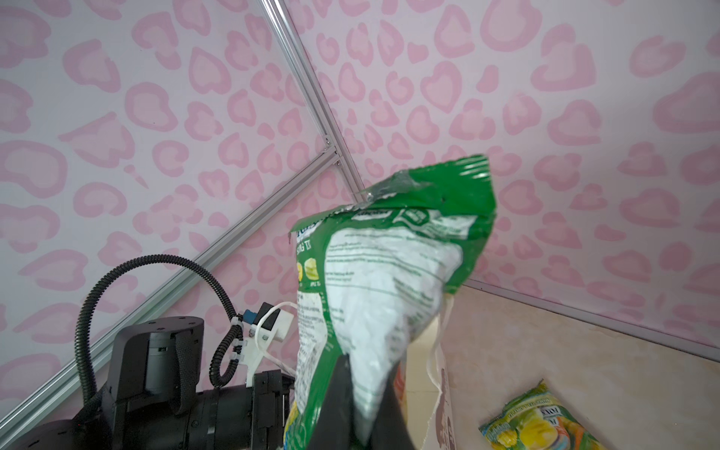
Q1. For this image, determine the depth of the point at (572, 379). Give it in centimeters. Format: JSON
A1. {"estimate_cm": 43.8}

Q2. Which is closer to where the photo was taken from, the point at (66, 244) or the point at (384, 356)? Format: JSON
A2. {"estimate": "point at (384, 356)"}

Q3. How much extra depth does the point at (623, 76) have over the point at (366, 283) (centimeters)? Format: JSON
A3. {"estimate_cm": 21.8}

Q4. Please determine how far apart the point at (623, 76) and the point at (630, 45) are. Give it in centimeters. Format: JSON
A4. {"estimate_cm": 3.0}

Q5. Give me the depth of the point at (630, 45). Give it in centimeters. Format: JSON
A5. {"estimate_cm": 28.1}

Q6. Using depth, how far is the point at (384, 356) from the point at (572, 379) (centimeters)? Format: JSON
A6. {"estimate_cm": 56.6}

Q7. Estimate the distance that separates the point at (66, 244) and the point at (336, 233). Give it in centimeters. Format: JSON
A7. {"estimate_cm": 51.3}

